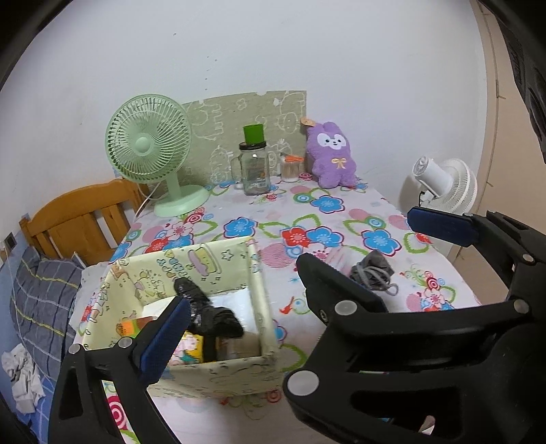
Point (148, 243) lies at roughly 0.42 m from the camera.
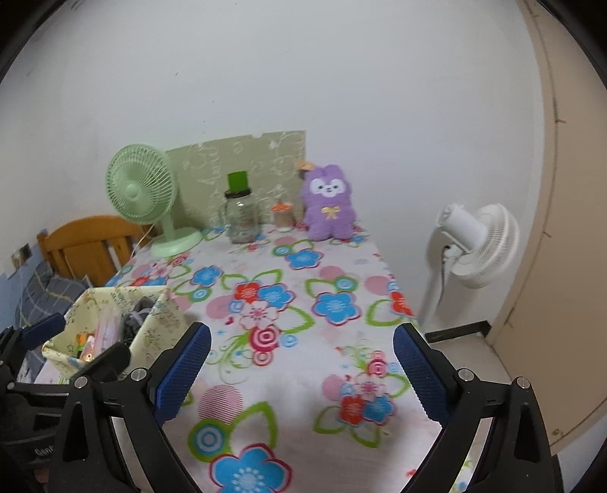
Point (300, 433) lies at roughly 0.20 m from the camera.
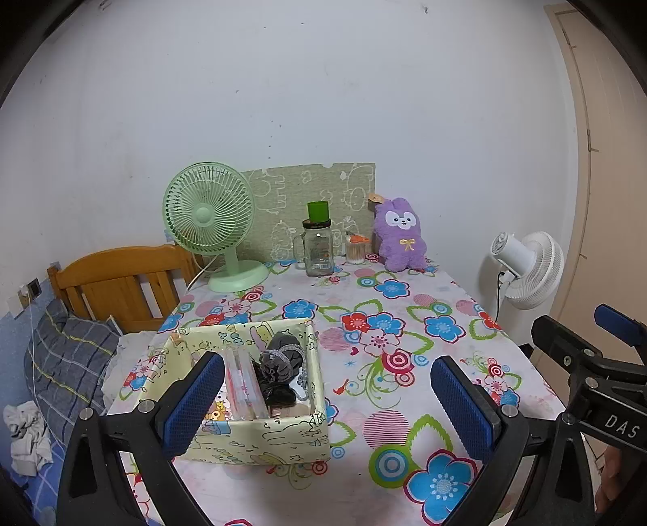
Point (311, 150) lies at roughly 0.63 m from the camera.
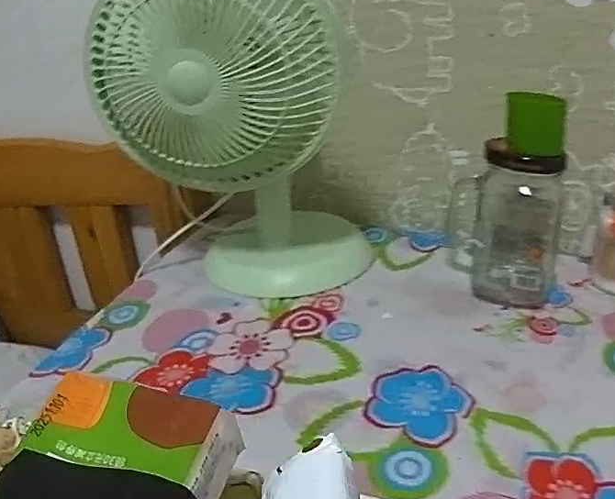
Point (534, 450) lies at roughly 0.32 m from the camera.
